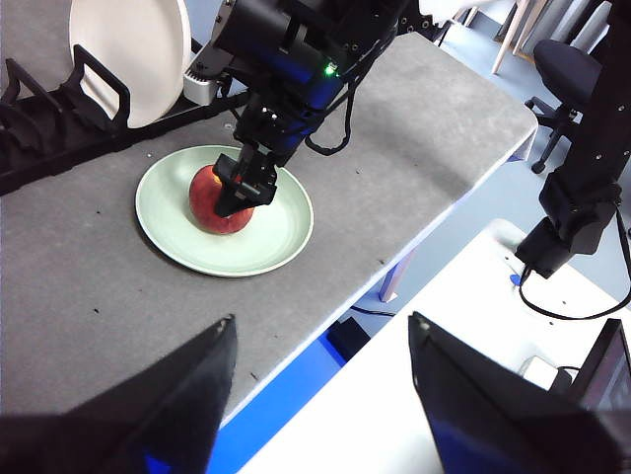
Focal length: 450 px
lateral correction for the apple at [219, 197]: left
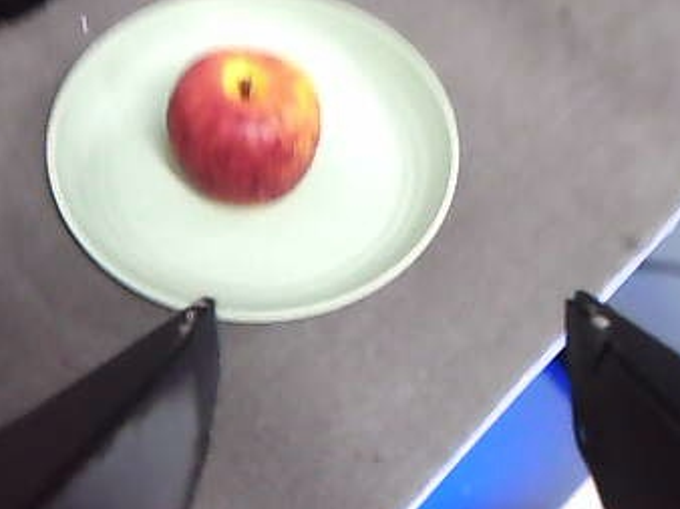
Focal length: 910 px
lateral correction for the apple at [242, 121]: left
